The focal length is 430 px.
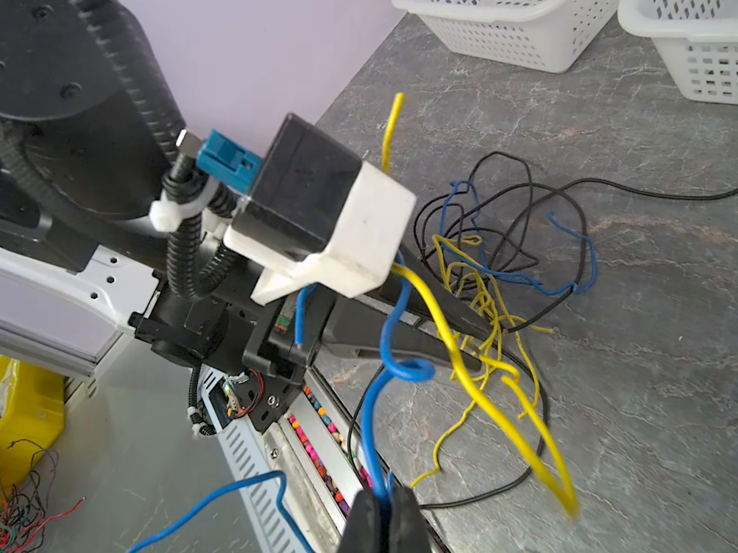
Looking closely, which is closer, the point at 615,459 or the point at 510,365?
the point at 615,459

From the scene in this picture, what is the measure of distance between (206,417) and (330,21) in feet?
2.020

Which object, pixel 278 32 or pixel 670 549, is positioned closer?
pixel 670 549

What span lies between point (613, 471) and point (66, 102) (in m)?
0.345

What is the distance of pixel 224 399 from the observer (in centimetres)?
53.1

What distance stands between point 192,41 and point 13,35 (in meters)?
0.555

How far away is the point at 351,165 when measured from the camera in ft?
0.402

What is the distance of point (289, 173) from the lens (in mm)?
117

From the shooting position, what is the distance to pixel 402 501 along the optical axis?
8.7cm

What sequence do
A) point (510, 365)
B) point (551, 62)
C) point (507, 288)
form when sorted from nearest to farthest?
point (510, 365), point (507, 288), point (551, 62)

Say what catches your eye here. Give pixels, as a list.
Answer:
- blue cable (193, 513)
- black cable (691, 195)

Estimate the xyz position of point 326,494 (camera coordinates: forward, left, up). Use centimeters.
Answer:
(39.9, 3.8, -18.7)

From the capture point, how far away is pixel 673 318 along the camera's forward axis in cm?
30.4

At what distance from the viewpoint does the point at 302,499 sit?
407mm

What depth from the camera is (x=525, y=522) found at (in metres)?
0.300

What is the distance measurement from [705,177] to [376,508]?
38.4cm

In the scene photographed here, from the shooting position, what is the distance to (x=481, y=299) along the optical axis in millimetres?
395

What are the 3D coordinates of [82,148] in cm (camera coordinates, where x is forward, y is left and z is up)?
(14.8, 9.7, 4.1)
